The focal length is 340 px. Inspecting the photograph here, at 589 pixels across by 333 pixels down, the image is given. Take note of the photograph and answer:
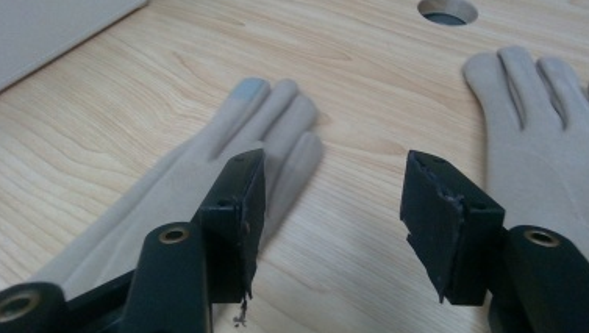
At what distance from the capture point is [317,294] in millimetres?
153

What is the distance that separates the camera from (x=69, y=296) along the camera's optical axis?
145mm

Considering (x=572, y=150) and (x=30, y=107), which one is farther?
(x=30, y=107)

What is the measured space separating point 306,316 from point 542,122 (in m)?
0.165

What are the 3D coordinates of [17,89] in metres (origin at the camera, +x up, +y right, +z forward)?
(0.055, -0.197, 0.244)

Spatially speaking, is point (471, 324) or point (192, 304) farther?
point (471, 324)

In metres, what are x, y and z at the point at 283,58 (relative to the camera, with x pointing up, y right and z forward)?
(0.081, -0.008, 0.255)

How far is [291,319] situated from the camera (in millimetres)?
148

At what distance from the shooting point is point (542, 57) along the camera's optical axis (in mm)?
230

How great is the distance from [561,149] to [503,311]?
0.150 m

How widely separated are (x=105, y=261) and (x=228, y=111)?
0.101 metres

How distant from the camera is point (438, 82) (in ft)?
0.764

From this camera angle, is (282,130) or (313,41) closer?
(282,130)

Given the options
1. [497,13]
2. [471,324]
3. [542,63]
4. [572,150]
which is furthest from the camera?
[497,13]

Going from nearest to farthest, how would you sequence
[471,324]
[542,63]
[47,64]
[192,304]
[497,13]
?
[192,304], [471,324], [542,63], [47,64], [497,13]

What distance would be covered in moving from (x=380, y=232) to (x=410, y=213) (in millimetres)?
78

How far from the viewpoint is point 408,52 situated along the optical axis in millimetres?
254

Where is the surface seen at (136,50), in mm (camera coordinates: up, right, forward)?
(91, -124, 267)

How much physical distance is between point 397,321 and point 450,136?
0.114 m

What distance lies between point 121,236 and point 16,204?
7.1cm

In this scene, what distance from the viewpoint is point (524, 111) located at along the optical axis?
0.630 ft

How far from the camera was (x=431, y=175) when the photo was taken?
3.33 inches

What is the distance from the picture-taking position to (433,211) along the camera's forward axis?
82mm
